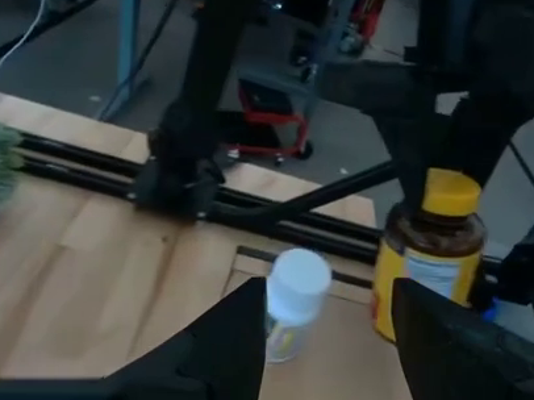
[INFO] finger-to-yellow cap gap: 8 in.
